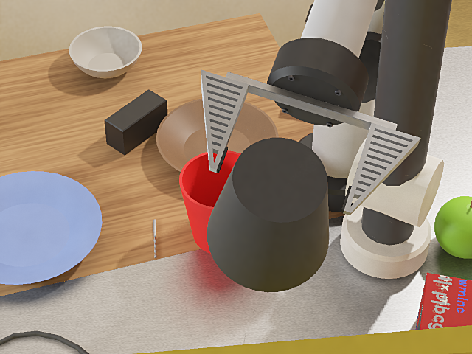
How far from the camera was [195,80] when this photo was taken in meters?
1.350

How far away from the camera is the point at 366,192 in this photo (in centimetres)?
72.0

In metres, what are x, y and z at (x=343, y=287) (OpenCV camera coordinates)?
(0.113, 0.116, 1.114)

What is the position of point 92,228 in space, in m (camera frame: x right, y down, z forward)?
(-0.155, 0.055, 1.147)

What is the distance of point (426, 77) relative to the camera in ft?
3.069

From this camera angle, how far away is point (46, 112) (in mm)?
1304

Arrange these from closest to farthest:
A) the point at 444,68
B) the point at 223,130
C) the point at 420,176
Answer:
1. the point at 223,130
2. the point at 420,176
3. the point at 444,68

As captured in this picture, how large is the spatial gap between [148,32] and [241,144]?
22.44 inches

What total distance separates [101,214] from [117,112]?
0.145 m

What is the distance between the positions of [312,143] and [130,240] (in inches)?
9.34

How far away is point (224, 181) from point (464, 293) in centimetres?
29.1

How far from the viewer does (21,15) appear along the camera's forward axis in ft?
5.639

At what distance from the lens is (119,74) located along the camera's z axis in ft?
4.373

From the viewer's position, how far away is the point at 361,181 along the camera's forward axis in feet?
2.375

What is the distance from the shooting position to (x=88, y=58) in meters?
1.369

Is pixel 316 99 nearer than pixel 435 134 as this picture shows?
Yes

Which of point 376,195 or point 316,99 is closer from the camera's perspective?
point 316,99
